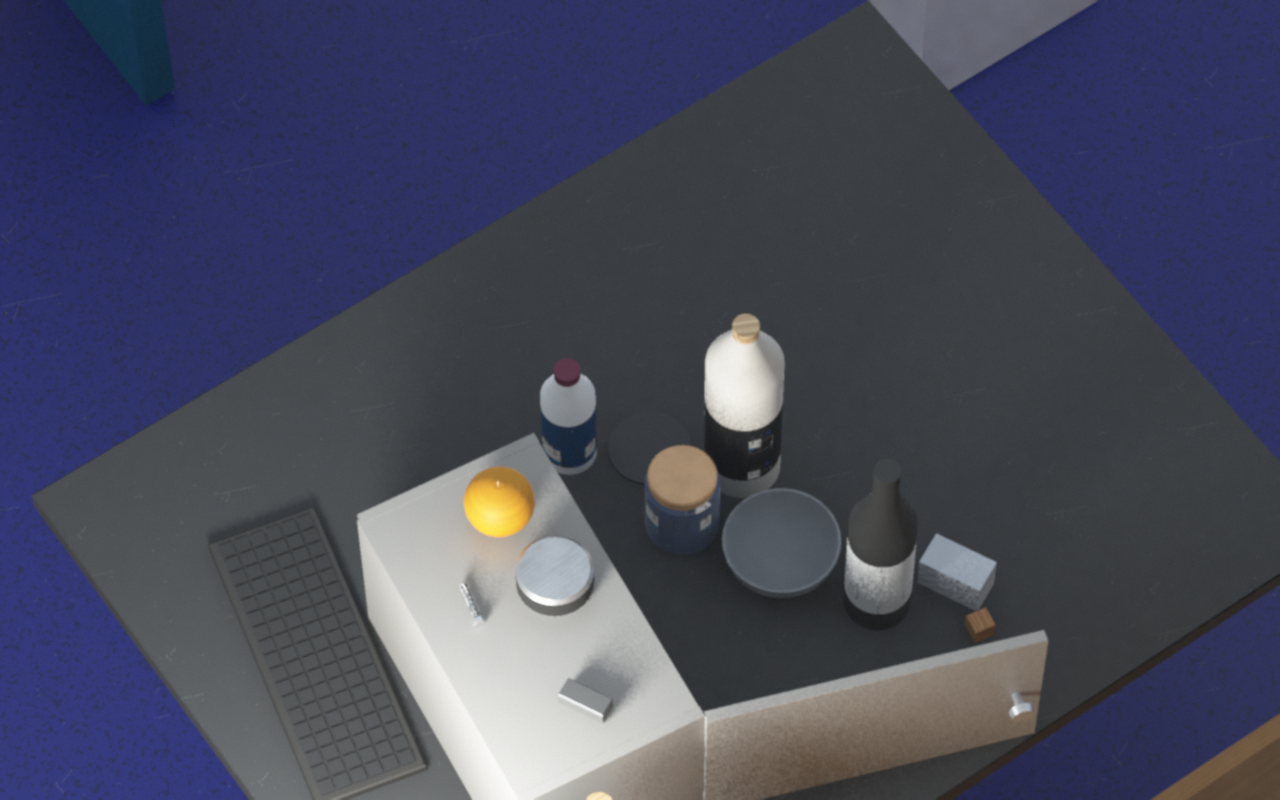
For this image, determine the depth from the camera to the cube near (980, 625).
Around 5.33 m.

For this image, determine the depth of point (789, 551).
Around 5.40 m.

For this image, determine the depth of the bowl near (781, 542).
Around 5.40 m.

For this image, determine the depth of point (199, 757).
Around 6.17 m.

